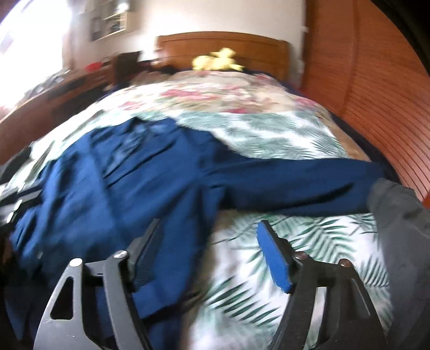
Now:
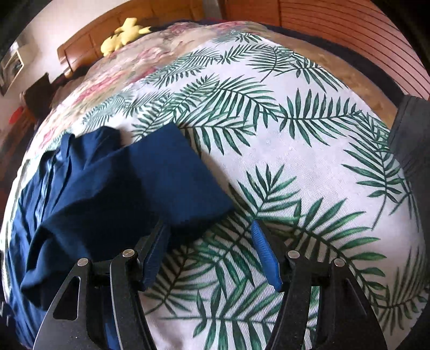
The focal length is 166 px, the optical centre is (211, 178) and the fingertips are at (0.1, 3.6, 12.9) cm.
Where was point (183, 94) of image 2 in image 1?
[268, 142]
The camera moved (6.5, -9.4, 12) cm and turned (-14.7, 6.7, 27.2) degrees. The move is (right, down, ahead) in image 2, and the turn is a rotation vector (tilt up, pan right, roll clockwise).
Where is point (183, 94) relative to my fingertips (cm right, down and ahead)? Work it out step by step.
Match in image 1: (268, 142)
Lens distortion: too large to triangulate
Depth ≈ 23.1 cm
Right of the camera ≈ -4.3 cm
Down from the camera ≈ -13.1 cm
From the fingertips = (right, down, depth) − fingertips = (-4.3, -13.1, 23.1) − (0.1, 3.6, 12.9) = (-4.4, -16.7, 10.2) cm
Is that point where the fingertips would close? no
